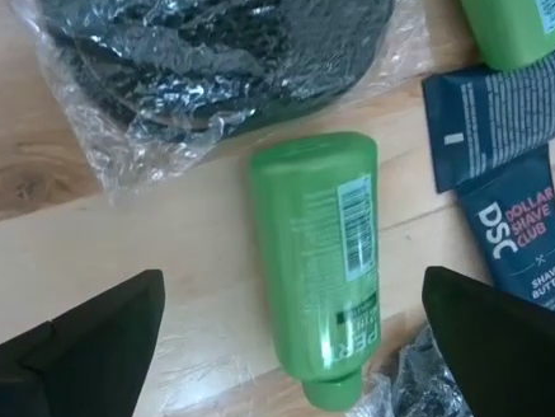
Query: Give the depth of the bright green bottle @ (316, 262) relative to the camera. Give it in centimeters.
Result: It's roughly 11.9 centimeters from the lens.
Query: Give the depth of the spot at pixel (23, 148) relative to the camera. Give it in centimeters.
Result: It's roughly 10.3 centimeters from the lens.
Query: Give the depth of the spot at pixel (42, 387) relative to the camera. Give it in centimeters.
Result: It's roughly 5.5 centimeters from the lens.
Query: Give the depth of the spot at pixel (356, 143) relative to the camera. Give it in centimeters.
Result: It's roughly 11.5 centimeters from the lens.
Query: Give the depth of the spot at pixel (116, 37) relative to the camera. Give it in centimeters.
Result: It's roughly 9.5 centimeters from the lens.
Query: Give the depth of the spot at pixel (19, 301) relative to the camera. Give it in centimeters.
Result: It's roughly 11.5 centimeters from the lens.
